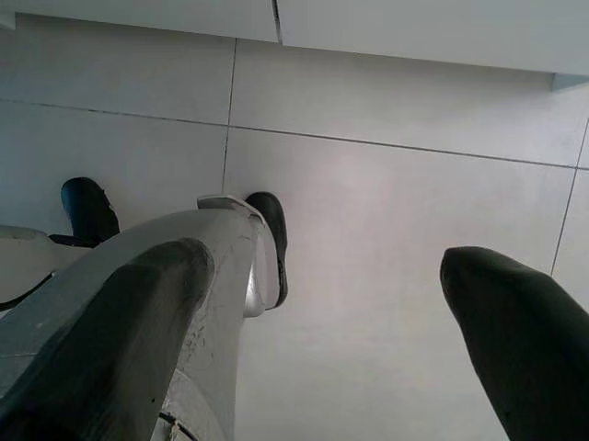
Q: Estimate the distance from the camera to the surface at (x=537, y=302).
A: roughly 6.8 centimetres
Q: What's the z-distance of the surface at (x=150, y=95) from the camera?
A: roughly 59.1 centimetres
Q: What's the distance between the surface at (x=451, y=198) and the surface at (x=510, y=297)?
A: roughly 56.3 centimetres
Q: What is the distance between the camera and the surface at (x=510, y=297)?
A: roughly 7.3 centimetres
Q: Tell me the distance between the surface at (x=329, y=125) and the surface at (x=438, y=412).
A: roughly 52.9 centimetres
Q: Given 40 centimetres, is the surface at (x=438, y=412) nearer the camera than that?
A: no
Q: depth of the surface at (x=344, y=265)
A: roughly 62.8 centimetres
Q: Distance of the surface at (x=451, y=198) from the lens?
A: roughly 59.5 centimetres
